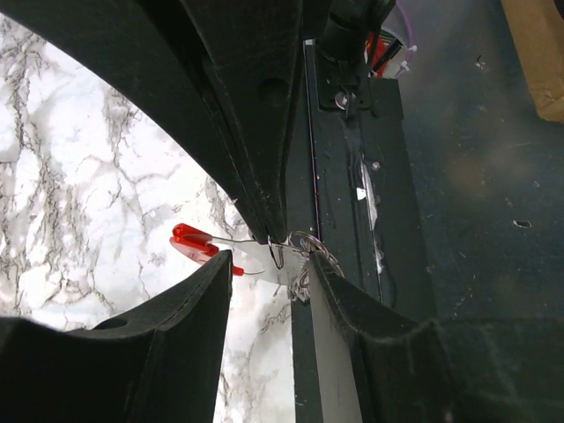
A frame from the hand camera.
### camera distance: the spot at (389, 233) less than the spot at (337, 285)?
nope

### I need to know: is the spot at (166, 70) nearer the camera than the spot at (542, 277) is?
yep

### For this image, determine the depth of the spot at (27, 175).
379 mm

